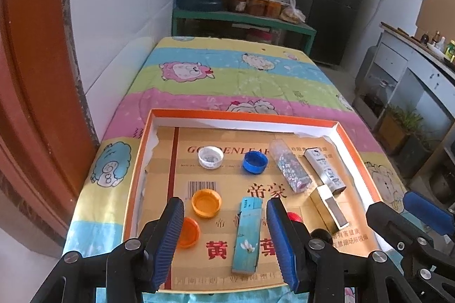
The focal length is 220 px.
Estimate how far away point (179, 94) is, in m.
0.382
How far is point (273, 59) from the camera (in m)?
0.583
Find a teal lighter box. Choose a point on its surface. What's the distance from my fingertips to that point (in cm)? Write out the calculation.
Where the fingertips would meet: at (226, 202), depth ≈ 13.1 cm
Teal lighter box: at (249, 235), depth ≈ 19.7 cm
Forward = object depth - fingertip depth = 19.7 - 13.1 = 6.6 cm
Right of the fingertips ≈ 2.2 cm
Down from the fingertips ≈ 5.2 cm
Total distance = √(forward² + right² + down²) = √(6.6² + 2.2² + 5.2²) = 8.7 cm
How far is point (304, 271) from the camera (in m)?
0.065
